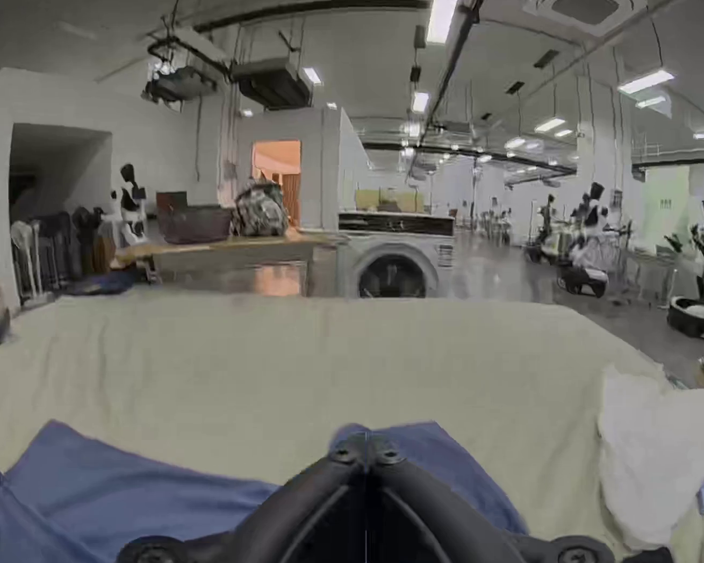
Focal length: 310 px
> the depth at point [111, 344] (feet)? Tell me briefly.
Measured from the camera, point [111, 344] is 2 feet away.
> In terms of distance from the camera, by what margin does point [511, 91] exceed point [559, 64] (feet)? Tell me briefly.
The camera's distance to point [511, 91] is greater than its distance to point [559, 64] by 5 feet.
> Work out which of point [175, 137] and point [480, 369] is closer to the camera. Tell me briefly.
Depth-wise, of point [175, 137] and point [480, 369], the nearer is point [480, 369].
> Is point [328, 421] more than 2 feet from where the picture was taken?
no
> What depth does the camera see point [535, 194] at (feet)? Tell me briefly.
From the lens, point [535, 194] is about 21 feet away.
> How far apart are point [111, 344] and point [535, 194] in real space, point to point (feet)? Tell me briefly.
distance from point [111, 344] to point [535, 194] is roughly 27 feet
